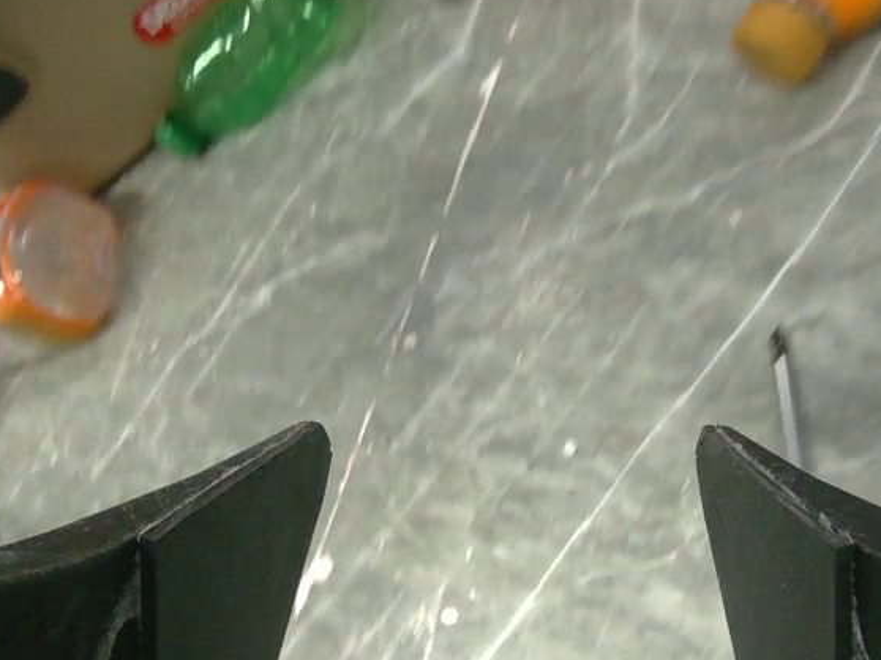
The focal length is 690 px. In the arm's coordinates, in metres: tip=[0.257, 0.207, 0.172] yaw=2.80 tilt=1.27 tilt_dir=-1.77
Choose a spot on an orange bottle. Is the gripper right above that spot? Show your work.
Orange bottle: pixel (809, 13)
Going straight down, the gripper lands at: (687, 525)
Offset right in the image ≈ 0.080 m
Offset up in the image ≈ 0.209 m
Image right, in the arm's axes = (cos(yaw), sin(yaw)) = (cos(2.80), sin(2.80)) = (-0.942, 0.335)
Image up, in the arm's axes = (-sin(yaw), cos(yaw)) = (-0.335, -0.942)
Move = offset right × image right + offset up × image up = 0.080 × (-0.942, 0.335) + 0.209 × (-0.335, -0.942) = (-0.145, -0.170) m
New position = tip + move = (0.257, 0.207) + (-0.145, -0.170) = (0.112, 0.037) m
Distance to move = √((-0.145)² + (-0.170)²) = 0.223 m
Lined up (within 0.02 m)? 0.223 ≥ 0.02, so no
